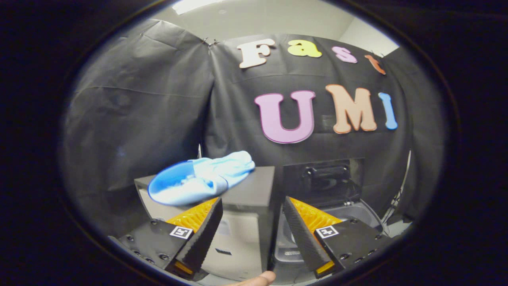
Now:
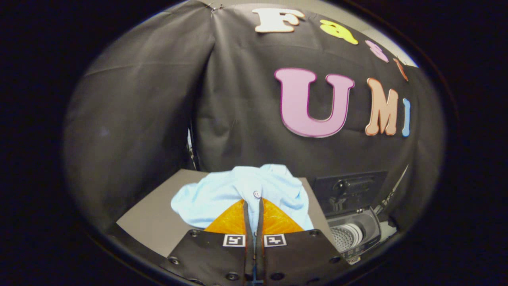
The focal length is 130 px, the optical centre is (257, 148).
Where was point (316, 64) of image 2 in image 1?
[283, 86]
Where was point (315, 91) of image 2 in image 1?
[284, 107]
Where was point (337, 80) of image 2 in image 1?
[299, 95]
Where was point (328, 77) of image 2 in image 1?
[292, 94]
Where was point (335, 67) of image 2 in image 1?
[298, 84]
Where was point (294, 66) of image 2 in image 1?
[267, 92]
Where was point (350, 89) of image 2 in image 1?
[312, 99]
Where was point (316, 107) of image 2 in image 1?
[287, 119]
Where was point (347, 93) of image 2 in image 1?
[309, 103]
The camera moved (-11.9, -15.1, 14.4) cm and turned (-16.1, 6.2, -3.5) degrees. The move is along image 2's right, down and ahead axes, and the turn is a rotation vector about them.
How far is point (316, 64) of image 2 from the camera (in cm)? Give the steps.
Same point in image 1: (283, 86)
Lens distortion: too large to triangulate
Depth ≈ 35.7 cm
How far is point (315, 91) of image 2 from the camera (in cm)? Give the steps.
Same point in image 1: (284, 107)
Lens distortion: too large to triangulate
Depth ≈ 40.5 cm
